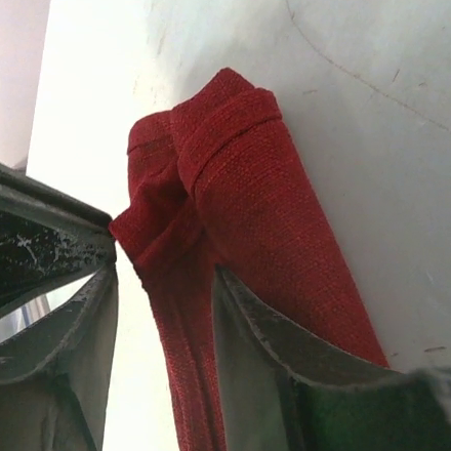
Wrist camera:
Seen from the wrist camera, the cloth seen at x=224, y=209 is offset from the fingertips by 1.7 cm right.
